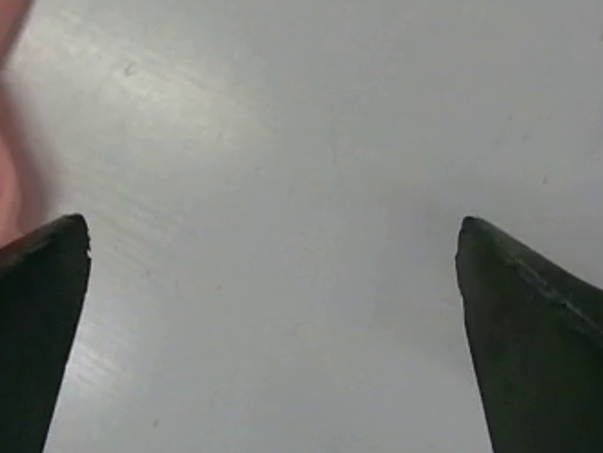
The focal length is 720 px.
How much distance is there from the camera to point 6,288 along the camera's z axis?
0.111 m

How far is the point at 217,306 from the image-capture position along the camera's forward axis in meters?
0.340

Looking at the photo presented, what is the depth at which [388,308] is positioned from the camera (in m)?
0.338

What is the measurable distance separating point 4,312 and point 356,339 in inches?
9.48

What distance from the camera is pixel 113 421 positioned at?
1.111 ft

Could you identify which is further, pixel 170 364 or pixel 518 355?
pixel 170 364

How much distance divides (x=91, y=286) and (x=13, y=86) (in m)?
0.107

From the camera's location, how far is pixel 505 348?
0.119 m

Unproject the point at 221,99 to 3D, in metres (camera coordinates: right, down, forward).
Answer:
(-0.039, -0.062, 0.345)

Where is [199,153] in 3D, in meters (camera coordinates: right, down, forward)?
(-0.049, -0.035, 0.344)

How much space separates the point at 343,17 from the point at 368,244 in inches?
4.41

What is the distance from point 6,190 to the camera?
1.075 feet

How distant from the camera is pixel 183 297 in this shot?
34.1 cm

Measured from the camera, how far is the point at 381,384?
336mm

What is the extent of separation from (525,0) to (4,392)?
31.1 centimetres

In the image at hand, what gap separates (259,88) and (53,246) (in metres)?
0.227

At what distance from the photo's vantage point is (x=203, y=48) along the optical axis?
13.65 inches

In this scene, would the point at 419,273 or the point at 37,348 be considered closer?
the point at 37,348

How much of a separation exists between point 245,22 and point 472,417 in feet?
0.704

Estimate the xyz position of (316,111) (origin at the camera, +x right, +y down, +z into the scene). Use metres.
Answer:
(0.007, -0.056, 0.343)

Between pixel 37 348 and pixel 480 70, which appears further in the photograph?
pixel 480 70
